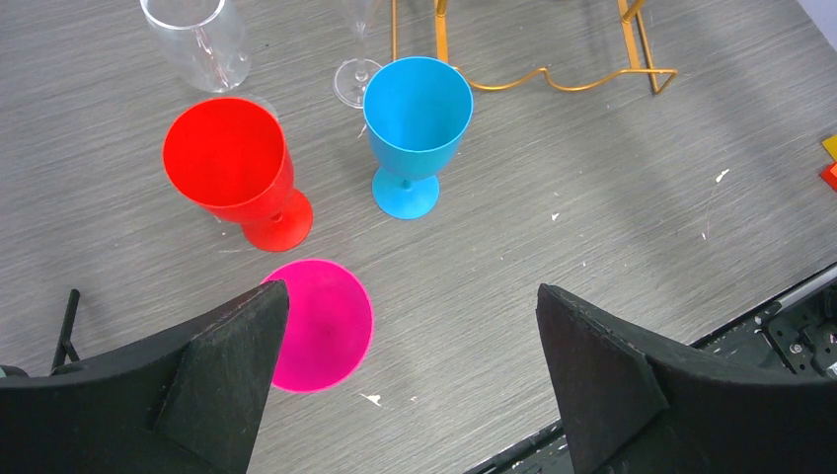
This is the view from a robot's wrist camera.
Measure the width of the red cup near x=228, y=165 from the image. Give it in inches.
about 3.2in
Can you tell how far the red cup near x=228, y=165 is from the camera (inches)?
about 14.1in
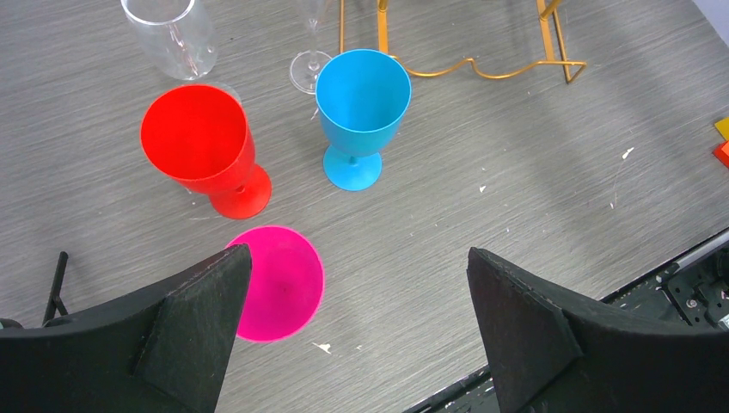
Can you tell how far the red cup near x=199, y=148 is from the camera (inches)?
about 14.3in
